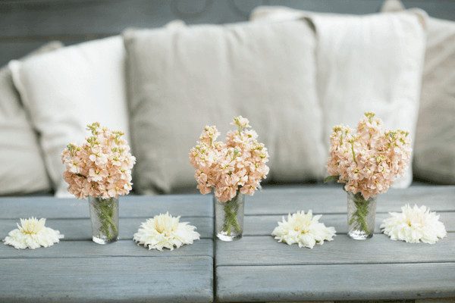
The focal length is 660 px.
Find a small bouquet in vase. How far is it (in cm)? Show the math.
Location: (366, 168)
Opposite edges: (354, 238), (374, 114)
Apparent size = sqrt((374 - 354)^2 + (238 - 114)^2) = 126 px
Physical size: about 22.7 cm
Distance from the camera = focal length * physical size / apparent size = 660 * 22.7 / 126 = 118.9 cm
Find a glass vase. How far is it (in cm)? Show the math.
Location: (229, 218)
Opposite edges: (226, 240), (237, 191)
Apparent size = sqrt((237 - 226)^2 + (240 - 191)^2) = 50 px
Physical size: about 9.4 cm
Distance from the camera = focal length * physical size / apparent size = 660 * 9.4 / 50 = 124.1 cm
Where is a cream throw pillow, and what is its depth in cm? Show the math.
Location: (221, 94)
Opposite edges: (129, 100), (315, 92)
Apparent size = sqrt((315 - 129)^2 + (100 - 92)^2) = 186 px
Physical size: about 47.6 cm
Distance from the camera = focal length * physical size / apparent size = 660 * 47.6 / 186 = 168.9 cm
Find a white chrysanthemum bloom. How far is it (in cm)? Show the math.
Location: (414, 225)
Opposite edges: (381, 224), (444, 227)
Apparent size = sqrt((444 - 381)^2 + (227 - 224)^2) = 63 px
Physical size: about 12.2 cm
Distance from the camera = focal length * physical size / apparent size = 660 * 12.2 / 63 = 127.8 cm
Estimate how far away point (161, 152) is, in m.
1.668
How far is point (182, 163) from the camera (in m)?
1.667
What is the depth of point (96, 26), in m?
2.024
